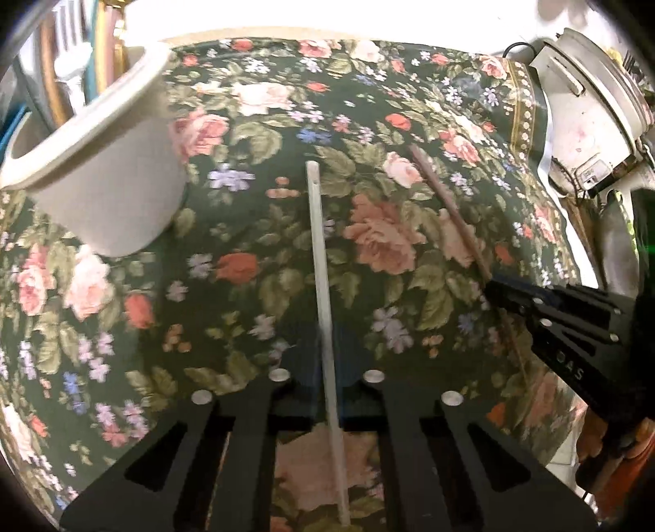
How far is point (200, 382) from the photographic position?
0.342 feet

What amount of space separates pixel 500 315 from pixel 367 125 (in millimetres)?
197

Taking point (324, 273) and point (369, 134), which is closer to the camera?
point (324, 273)

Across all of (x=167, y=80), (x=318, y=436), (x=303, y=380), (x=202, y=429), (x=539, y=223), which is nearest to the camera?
(x=202, y=429)

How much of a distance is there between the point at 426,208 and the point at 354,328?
10.8 centimetres

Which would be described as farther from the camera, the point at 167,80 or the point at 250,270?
the point at 167,80

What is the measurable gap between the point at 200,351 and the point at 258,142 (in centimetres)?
14.3

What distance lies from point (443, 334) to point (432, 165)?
14.4 centimetres

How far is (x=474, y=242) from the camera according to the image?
178mm

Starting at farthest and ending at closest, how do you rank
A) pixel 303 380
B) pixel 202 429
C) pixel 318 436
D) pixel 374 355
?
1. pixel 374 355
2. pixel 318 436
3. pixel 303 380
4. pixel 202 429

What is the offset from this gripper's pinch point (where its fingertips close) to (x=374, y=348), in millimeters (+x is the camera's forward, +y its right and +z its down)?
(2, 26, 12)

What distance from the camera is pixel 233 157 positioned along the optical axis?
0.502 ft

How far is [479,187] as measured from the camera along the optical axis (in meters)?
0.201

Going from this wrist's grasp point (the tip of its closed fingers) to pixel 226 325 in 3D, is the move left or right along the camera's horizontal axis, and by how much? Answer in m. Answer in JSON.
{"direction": "left", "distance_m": 0.051}

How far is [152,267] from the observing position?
11.6 cm

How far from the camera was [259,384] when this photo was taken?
7.5 centimetres

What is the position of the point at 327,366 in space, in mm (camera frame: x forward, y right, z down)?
(117, 0, 51)

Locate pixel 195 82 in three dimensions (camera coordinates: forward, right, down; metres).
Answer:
(0.174, -0.131, -0.180)

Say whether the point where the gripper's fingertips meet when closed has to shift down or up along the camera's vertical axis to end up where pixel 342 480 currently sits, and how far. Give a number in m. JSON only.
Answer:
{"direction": "down", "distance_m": 0.083}

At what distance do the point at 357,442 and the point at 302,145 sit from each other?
19.7 centimetres

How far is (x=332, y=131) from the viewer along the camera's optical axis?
183 mm

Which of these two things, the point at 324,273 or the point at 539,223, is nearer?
the point at 324,273

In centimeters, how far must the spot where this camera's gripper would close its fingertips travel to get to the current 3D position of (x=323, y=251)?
4.4

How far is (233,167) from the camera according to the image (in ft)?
0.494

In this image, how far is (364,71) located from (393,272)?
0.257 metres

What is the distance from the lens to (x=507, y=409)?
0.138 m

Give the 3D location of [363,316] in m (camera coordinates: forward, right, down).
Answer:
(0.138, 0.020, 0.029)
